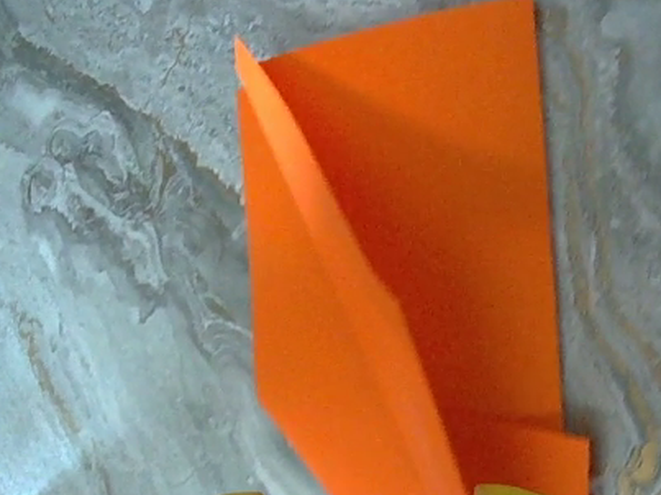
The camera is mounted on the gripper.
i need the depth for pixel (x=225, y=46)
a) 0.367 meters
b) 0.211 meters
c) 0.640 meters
b)
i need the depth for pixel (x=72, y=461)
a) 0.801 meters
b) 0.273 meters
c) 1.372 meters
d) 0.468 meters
b)
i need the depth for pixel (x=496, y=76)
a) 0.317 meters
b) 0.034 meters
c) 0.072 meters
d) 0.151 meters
d)
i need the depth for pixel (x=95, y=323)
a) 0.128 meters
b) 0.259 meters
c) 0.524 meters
b)
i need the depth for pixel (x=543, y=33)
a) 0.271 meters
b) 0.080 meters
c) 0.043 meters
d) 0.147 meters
d)
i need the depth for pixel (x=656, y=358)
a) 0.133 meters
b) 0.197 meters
a)
